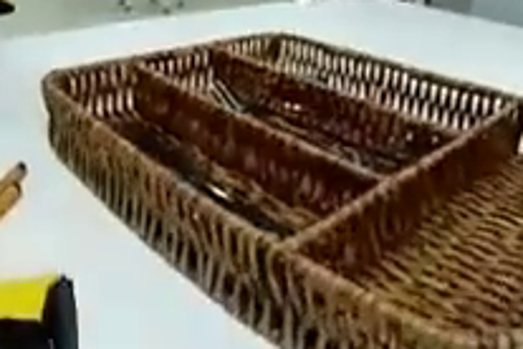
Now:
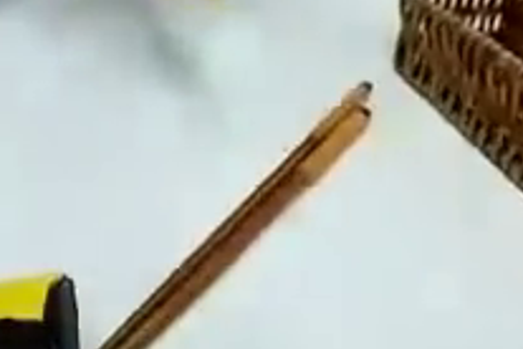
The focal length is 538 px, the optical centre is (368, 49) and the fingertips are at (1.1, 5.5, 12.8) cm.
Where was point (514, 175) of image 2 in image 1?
[125, 221]
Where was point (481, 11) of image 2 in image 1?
[120, 87]
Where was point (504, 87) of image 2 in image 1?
[99, 151]
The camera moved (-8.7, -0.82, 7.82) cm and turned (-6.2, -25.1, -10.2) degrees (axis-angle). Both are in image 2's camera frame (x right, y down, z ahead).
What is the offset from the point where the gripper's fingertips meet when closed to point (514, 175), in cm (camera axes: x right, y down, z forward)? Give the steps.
In image 1: (125, 221)
Lens distortion: too large to triangulate
Estimated depth: about 23.1 cm
Right of the camera: about 6.6 cm
Down from the camera: about 5.7 cm
From the fingertips = (right, down, depth) - fingertips = (6.6, 5.7, 23.1) - (1.1, 5.5, 12.8) = (5.5, 0.2, 10.3) cm
Between the fingers? no
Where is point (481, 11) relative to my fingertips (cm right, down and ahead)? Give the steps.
In image 1: (120, 87)
Lens distortion: too large to triangulate
Estimated depth: about 35.5 cm
Right of the camera: about 7.6 cm
Down from the camera: about -2.6 cm
From the fingertips = (right, down, depth) - fingertips = (7.6, -2.6, 35.5) - (1.1, 5.5, 12.8) = (6.5, -8.1, 22.7) cm
Between the fingers? no
